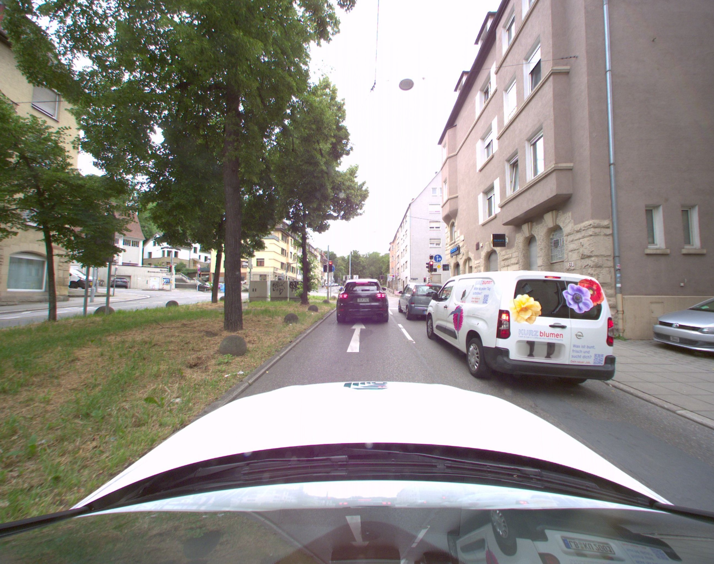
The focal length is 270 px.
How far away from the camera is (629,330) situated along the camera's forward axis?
24.6 ft

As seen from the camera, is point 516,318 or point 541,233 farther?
point 541,233

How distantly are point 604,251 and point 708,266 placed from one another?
2.93m

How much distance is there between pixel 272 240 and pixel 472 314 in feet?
169

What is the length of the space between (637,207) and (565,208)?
170 centimetres

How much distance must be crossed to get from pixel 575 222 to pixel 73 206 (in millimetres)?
14244

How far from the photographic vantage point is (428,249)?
40.9 meters

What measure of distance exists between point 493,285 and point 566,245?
6687mm

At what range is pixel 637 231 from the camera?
777 centimetres

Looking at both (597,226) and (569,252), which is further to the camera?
(569,252)

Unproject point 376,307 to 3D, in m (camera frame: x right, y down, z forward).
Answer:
(0.53, 0.95, 9.60)

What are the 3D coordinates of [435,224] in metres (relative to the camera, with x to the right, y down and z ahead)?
(11.27, -8.46, 41.16)

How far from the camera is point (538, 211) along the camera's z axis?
10.2 metres

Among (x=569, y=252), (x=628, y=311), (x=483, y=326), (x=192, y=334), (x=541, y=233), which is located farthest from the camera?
(x=541, y=233)

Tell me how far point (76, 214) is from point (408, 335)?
925cm

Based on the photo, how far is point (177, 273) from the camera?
50.4m

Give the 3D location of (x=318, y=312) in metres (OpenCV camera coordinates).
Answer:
(-2.01, 1.47, 12.39)

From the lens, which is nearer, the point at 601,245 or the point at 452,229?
the point at 601,245

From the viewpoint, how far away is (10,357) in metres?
4.07

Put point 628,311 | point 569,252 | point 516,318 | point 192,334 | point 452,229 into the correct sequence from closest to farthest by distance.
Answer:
point 516,318
point 192,334
point 628,311
point 569,252
point 452,229

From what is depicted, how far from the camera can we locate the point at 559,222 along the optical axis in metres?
9.25

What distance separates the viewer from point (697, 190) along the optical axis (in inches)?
307

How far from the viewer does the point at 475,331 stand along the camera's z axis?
14.7 ft
